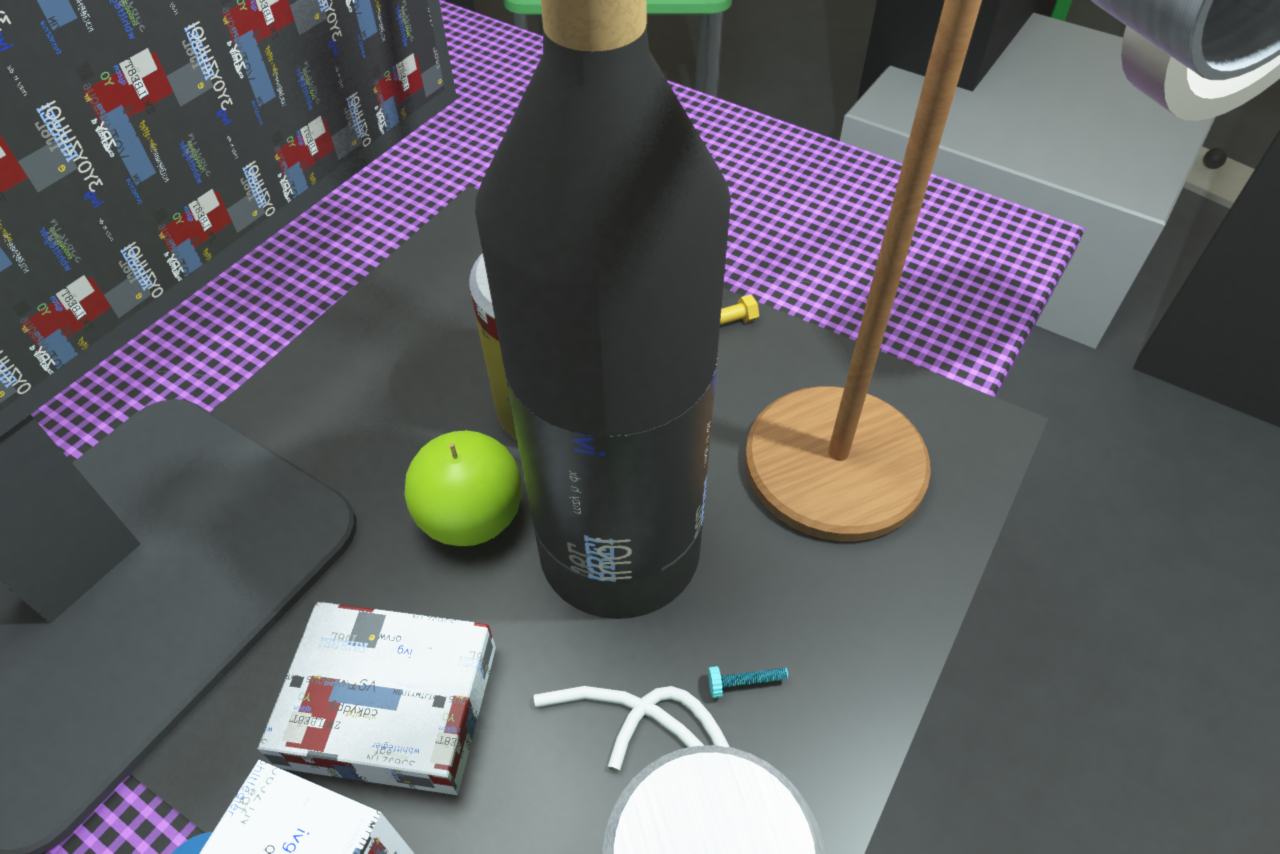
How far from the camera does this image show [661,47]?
2.481 meters

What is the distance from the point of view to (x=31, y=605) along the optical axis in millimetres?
447

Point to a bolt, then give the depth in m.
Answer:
(742, 678), 0.442 m

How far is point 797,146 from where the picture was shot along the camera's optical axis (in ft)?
2.371

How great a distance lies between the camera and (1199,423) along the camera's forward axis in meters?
1.674

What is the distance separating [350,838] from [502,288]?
0.173 metres

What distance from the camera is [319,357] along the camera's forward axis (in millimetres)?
586

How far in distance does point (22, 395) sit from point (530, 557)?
0.799ft

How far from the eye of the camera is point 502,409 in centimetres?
52.4

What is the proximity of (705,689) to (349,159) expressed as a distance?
1.083 ft

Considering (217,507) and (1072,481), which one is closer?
(217,507)

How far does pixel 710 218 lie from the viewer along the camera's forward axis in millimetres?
299

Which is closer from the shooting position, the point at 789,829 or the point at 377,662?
the point at 789,829

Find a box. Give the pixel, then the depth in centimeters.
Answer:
(381, 698), 41.8 centimeters

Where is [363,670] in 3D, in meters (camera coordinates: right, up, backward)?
(-0.129, -0.113, -0.426)

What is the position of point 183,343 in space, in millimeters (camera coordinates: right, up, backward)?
(-297, 54, -596)

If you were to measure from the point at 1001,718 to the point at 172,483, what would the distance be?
1211 millimetres

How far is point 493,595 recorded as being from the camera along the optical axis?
0.481 metres
